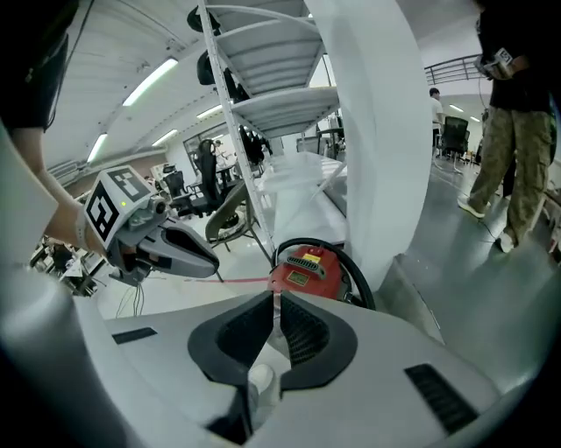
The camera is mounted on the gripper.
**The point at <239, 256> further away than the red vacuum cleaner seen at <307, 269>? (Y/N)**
Y

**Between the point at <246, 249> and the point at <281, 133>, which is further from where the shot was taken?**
the point at <281, 133>

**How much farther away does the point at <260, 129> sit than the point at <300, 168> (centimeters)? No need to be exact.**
23 centimeters

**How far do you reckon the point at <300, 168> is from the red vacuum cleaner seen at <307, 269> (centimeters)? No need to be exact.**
77 centimeters

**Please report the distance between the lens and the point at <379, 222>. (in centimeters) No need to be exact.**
40 centimeters

